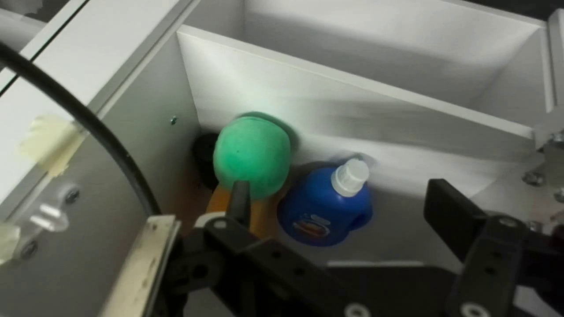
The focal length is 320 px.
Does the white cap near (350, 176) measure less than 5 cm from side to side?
yes
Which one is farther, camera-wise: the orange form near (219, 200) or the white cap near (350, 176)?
Farther: the orange form
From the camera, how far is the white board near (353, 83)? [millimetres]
It's 204 mm away.
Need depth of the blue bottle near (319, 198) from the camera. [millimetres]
I'd estimate 271 mm.
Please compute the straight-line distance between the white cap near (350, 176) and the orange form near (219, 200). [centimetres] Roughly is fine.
About 11 cm apart.
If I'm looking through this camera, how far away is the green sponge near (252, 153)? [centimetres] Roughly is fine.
The depth is 24 cm.
